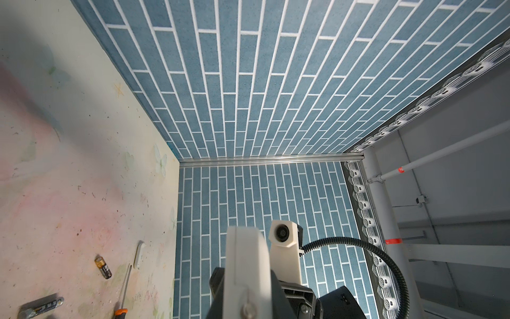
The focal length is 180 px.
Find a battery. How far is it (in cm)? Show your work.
Location: (101, 265)
Edge pixels: (97, 257), (109, 278)
Apparent size = √((109 − 97)² + (278 − 257)²) = 24 px
Real size ≈ 4.3 cm
Distance from the camera = focal length × real size ÷ apparent size = 180 × 4.3 ÷ 24 = 32.2 cm
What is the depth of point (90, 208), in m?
0.282
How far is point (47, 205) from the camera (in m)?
0.216
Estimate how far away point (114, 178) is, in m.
0.345
